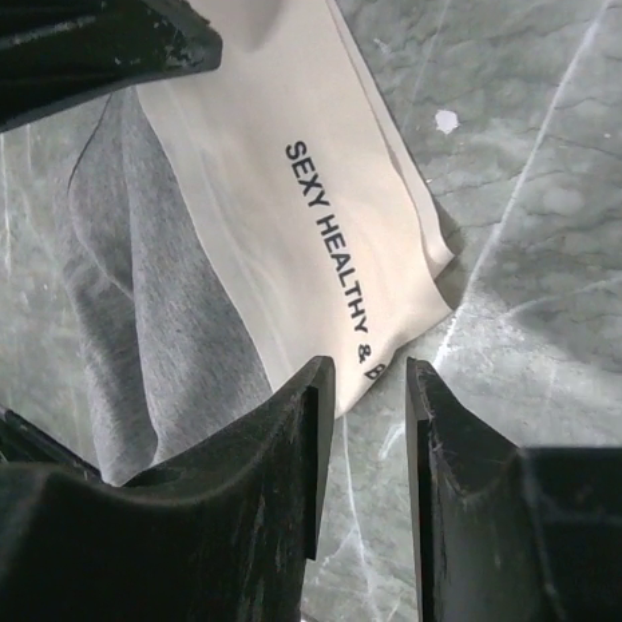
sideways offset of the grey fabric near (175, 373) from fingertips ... 7 cm to the left
